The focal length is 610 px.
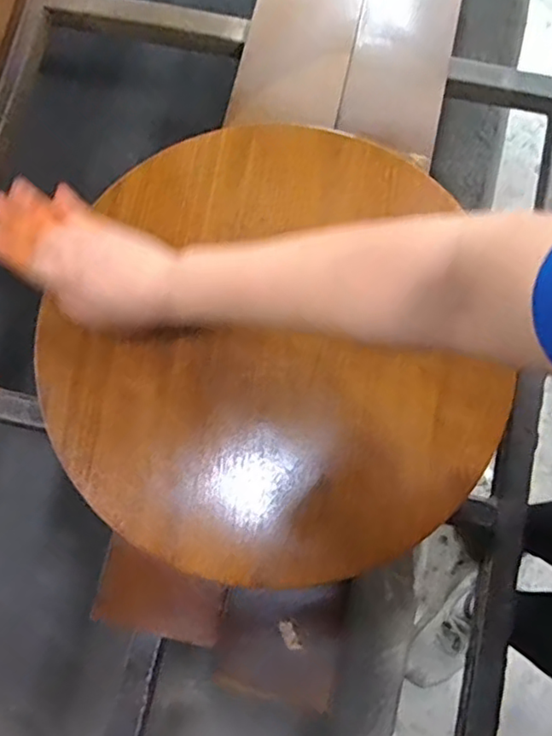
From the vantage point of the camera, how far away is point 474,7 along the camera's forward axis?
3.503 ft

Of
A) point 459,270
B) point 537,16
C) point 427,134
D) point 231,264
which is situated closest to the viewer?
point 459,270

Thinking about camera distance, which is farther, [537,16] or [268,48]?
[537,16]

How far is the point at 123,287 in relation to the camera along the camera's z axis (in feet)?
1.562

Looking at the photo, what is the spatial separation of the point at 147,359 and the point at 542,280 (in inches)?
13.05

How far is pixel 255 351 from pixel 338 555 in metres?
0.184

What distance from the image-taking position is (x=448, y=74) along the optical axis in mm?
709

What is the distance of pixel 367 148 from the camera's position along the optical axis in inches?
22.49

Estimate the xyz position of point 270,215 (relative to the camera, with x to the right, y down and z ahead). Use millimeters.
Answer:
(-5, -137, 554)

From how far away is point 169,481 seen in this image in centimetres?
50.8

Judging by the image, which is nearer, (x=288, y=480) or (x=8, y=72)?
(x=288, y=480)

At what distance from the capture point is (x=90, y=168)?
1080mm

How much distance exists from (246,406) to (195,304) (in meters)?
0.113

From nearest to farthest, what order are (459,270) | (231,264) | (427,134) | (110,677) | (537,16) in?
(459,270) < (231,264) < (427,134) < (110,677) < (537,16)

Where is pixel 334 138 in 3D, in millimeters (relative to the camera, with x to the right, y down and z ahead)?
(55, -215, 578)

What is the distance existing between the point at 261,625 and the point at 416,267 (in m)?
0.381

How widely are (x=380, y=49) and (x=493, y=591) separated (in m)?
0.594

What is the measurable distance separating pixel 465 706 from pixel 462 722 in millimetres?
14

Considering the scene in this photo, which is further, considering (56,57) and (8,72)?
(56,57)

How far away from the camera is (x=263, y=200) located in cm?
55.8

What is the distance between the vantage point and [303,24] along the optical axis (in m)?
0.721

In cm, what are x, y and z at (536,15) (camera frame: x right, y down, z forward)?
(66.8, -90.4, 159.3)

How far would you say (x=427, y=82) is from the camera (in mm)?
706
